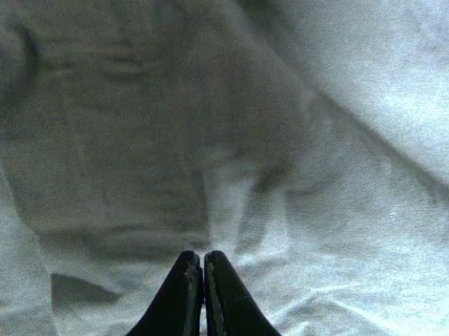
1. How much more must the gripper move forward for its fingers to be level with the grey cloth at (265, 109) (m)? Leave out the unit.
0.035
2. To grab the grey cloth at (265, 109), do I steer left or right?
right
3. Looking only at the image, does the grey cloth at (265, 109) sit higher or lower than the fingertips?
higher
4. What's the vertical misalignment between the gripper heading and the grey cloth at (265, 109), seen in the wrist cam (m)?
up by 0.034
